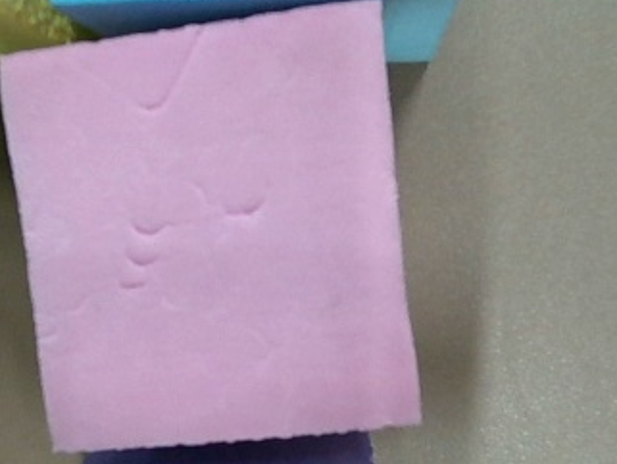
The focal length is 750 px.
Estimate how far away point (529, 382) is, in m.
0.169
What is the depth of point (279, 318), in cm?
11.1
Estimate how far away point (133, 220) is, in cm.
11.2
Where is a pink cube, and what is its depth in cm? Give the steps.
Location: (206, 174)
Edge pixels: (188, 28), (230, 439)
Apparent size = sqrt((230 - 188)^2 + (439 - 28)^2) = 413 px
True size: about 6.1 cm
Depth = focal length * true size / apparent size = 750 * 6.1 / 413 = 11.1 cm
